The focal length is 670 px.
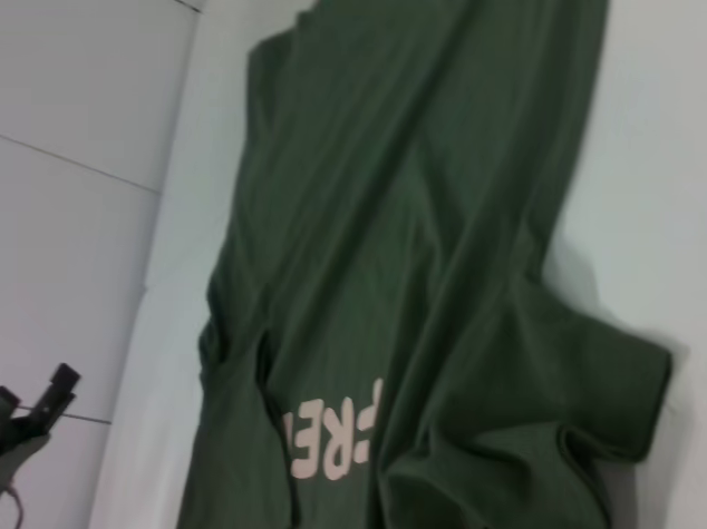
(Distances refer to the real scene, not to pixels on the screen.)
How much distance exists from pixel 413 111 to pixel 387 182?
0.05 meters

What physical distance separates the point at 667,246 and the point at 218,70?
886mm

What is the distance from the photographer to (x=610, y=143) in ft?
1.07

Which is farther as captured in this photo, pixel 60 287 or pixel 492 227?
pixel 60 287

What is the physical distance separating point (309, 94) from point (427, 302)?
1.157 feet

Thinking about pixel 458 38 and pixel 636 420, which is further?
pixel 458 38

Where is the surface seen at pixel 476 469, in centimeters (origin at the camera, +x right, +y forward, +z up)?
(5.4, 29.9, -9.1)

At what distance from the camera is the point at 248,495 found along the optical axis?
0.52 m

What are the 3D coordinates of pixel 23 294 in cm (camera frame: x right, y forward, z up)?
(-47.9, 99.6, -4.4)

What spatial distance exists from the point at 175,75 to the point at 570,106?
3.401ft

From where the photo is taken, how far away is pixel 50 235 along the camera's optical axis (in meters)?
1.04

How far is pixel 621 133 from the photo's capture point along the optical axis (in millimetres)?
322

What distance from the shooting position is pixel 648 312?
28.3cm

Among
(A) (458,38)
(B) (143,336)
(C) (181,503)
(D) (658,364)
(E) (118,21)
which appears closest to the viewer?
(D) (658,364)

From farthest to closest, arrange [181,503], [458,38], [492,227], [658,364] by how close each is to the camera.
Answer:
[181,503] > [458,38] > [492,227] > [658,364]

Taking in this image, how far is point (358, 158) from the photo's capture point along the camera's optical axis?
21.35 inches

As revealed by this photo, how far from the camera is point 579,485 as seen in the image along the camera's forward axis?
262 millimetres

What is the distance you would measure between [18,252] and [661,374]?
969 mm

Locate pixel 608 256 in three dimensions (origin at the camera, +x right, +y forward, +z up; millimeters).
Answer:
(116, 308, 4)

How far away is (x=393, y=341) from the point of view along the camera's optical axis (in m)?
0.41

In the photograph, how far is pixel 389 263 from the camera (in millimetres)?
453

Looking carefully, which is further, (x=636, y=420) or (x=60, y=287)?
(x=60, y=287)

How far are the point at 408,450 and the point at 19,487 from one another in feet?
2.48
